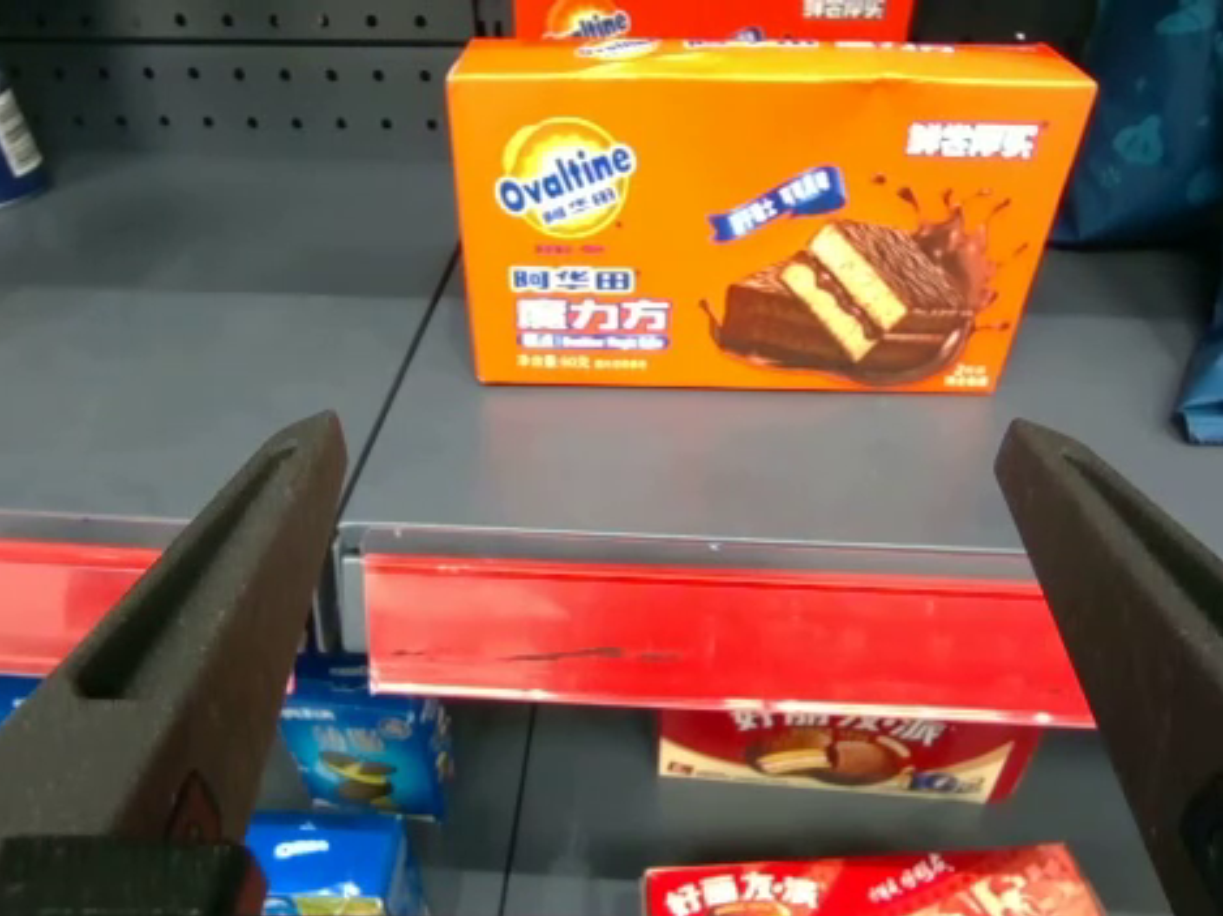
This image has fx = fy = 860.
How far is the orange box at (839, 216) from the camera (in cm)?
26.6
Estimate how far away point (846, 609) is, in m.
0.237
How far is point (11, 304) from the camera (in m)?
0.340
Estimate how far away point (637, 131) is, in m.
0.243
